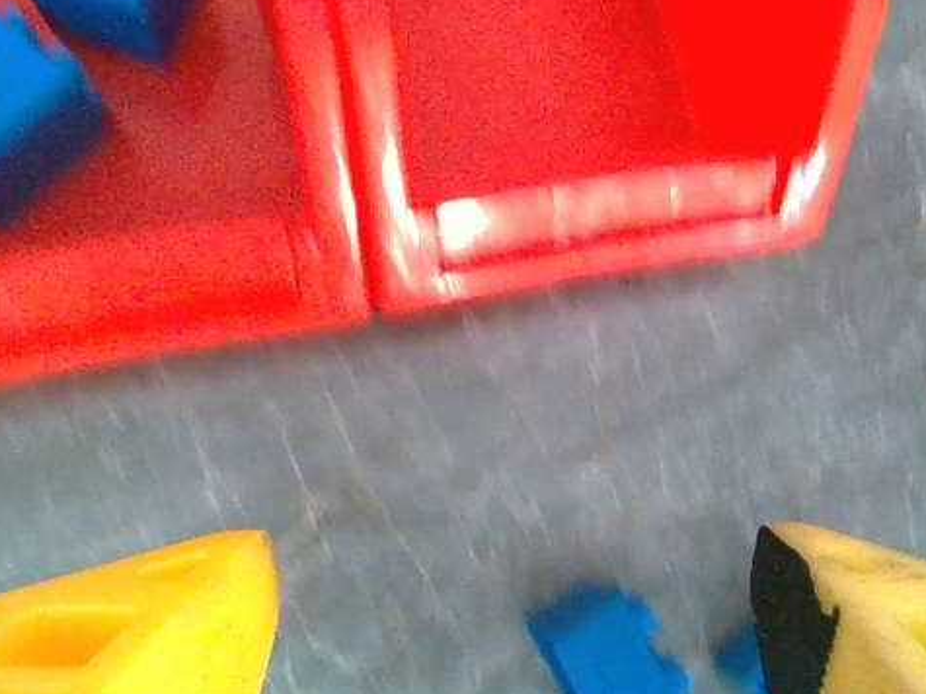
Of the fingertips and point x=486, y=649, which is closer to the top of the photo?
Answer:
the fingertips
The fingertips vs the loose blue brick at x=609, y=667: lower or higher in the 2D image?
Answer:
higher
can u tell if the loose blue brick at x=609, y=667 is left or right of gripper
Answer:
right
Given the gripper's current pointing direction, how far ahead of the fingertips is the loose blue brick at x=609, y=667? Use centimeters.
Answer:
4.6 cm
